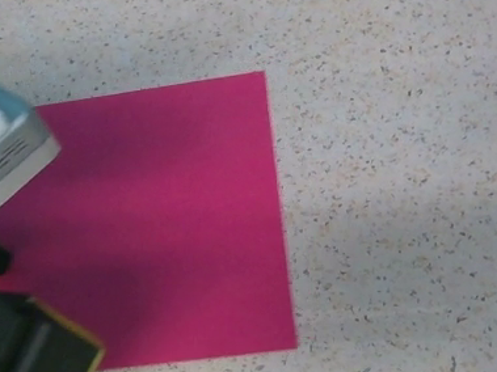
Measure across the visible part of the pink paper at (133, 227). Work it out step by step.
Physical size: about 17.3 cm
Edge pixels: (2, 243), (279, 210)
Size in the image = sqrt((279 - 2)^2 + (243 - 210)^2) = 279 px
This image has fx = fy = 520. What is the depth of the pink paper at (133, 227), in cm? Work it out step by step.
Depth = focal length * physical size / size in the image = 520 * 17.3 / 279 = 32.2 cm
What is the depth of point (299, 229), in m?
0.293
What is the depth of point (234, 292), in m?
0.283
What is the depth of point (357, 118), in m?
0.319
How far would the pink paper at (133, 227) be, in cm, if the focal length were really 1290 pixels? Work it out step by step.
Depth = focal length * physical size / size in the image = 1290 * 17.3 / 279 = 80.0 cm
